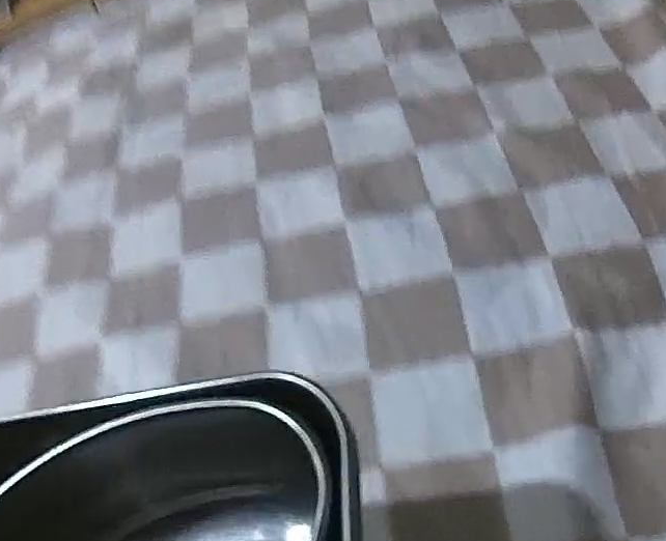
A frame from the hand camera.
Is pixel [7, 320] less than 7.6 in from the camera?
no

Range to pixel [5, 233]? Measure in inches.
15.8 in

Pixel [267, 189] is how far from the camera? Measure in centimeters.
35.8 cm

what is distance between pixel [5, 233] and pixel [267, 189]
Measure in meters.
0.158 m

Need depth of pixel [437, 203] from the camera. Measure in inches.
12.7 in

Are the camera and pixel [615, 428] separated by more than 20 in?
no

